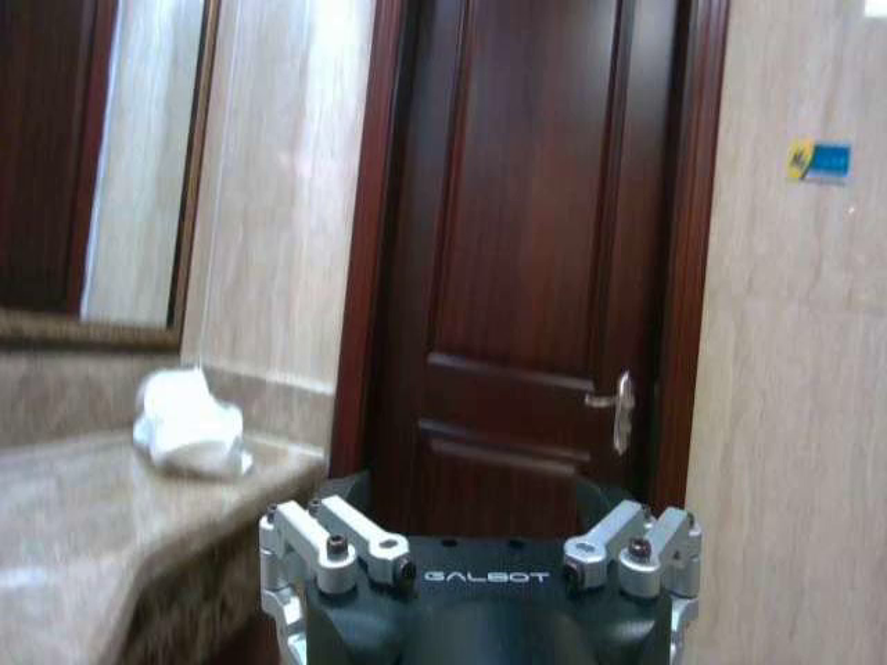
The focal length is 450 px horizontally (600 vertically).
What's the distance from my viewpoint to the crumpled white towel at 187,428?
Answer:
About 74.4 cm.
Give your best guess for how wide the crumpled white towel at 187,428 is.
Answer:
About 18.9 cm.
